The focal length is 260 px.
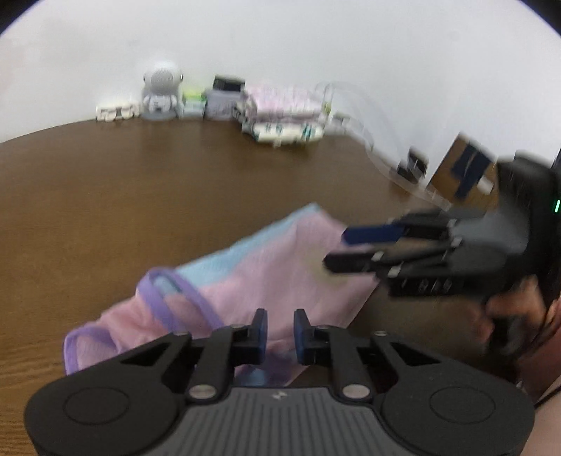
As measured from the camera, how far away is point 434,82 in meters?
0.780

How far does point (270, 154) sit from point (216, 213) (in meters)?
0.207

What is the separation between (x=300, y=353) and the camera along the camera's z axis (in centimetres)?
10.3

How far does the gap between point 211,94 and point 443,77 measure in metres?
0.980

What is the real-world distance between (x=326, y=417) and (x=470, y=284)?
0.410 ft

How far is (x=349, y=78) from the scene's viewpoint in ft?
2.148

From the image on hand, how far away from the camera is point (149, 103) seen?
44.8 centimetres

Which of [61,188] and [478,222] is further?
[61,188]

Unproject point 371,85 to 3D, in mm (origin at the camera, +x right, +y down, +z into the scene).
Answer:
(300, -560, 704)

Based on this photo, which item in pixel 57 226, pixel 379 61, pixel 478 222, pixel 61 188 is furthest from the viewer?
pixel 379 61

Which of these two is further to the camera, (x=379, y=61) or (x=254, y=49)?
(x=379, y=61)

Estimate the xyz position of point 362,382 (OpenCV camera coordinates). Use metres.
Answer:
(0.022, 0.035, 0.063)

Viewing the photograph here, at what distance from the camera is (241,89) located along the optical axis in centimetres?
46.5

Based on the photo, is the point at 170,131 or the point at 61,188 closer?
the point at 61,188

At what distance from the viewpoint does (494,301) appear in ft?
0.485

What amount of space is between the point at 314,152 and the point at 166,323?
0.458 m

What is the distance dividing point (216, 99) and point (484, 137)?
1.100 m

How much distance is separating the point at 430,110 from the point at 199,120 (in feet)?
3.218

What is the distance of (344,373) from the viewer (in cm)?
6.9

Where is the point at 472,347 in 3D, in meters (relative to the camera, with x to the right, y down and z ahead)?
(0.229, 0.112, 0.239)

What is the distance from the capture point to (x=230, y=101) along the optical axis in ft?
1.668

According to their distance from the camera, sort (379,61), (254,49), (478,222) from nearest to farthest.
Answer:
(478,222)
(254,49)
(379,61)

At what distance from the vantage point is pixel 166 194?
0.286 meters
